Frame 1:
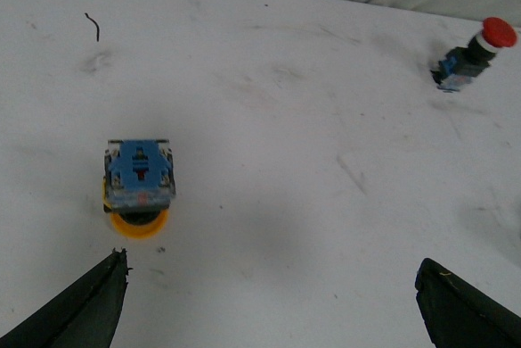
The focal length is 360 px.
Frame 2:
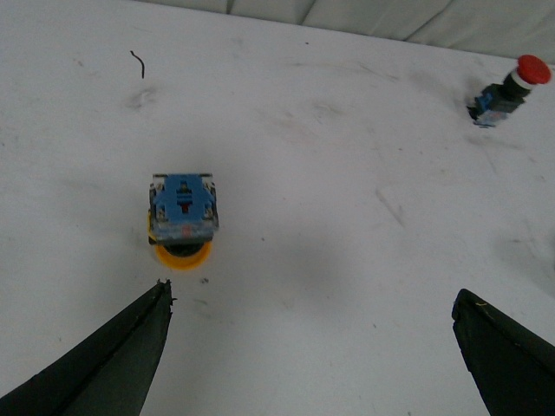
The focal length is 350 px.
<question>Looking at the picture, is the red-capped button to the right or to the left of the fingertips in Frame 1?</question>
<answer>Right</answer>
